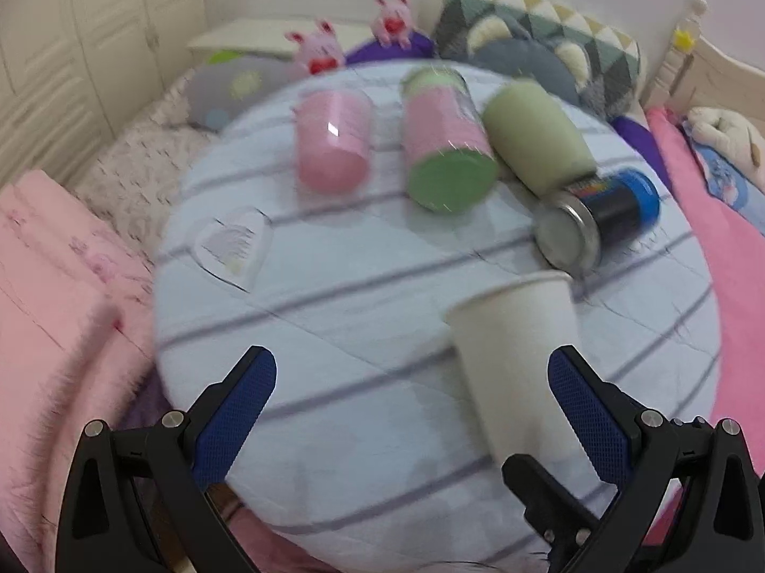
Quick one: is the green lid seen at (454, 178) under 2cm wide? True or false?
false
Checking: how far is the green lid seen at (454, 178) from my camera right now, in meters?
0.217m from the camera.
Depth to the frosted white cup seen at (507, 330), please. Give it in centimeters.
Close to 13.8cm.
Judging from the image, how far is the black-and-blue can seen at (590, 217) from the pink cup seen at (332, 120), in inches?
Roughly 7.3in.
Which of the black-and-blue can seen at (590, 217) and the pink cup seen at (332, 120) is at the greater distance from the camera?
That's the pink cup.
